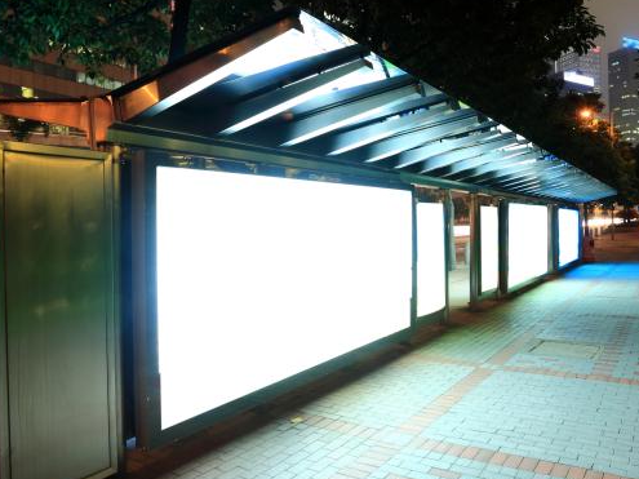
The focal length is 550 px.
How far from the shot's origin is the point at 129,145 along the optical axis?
13.4 feet

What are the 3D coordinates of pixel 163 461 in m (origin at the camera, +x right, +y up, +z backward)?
(-1.25, -1.79, -4.55)

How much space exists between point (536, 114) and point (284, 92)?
1611 cm

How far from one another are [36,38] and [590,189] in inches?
632

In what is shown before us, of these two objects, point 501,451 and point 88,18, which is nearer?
point 501,451

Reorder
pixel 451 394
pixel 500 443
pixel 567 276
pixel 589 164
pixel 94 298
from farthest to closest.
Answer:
pixel 589 164 > pixel 567 276 > pixel 451 394 > pixel 500 443 > pixel 94 298

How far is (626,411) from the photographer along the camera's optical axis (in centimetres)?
527

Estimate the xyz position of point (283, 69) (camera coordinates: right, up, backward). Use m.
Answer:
(-0.27, 1.34, -4.27)

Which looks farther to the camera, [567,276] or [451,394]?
[567,276]

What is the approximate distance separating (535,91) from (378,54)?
54.1 ft

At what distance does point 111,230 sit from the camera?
3.95m

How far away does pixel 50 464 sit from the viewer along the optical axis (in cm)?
372

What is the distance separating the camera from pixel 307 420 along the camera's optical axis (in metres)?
5.32

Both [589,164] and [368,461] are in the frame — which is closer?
[368,461]

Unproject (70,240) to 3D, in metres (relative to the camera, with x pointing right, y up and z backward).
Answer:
(-1.63, 0.00, -3.72)

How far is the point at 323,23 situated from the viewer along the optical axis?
3369 millimetres

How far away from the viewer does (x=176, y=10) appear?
7596 millimetres

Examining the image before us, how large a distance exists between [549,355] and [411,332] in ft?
6.37

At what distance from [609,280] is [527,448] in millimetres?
13728

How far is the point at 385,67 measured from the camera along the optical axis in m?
4.20

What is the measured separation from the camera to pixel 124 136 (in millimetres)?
4042

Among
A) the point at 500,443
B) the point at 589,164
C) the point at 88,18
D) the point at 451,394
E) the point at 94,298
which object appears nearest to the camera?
the point at 94,298

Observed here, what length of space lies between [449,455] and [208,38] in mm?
9776
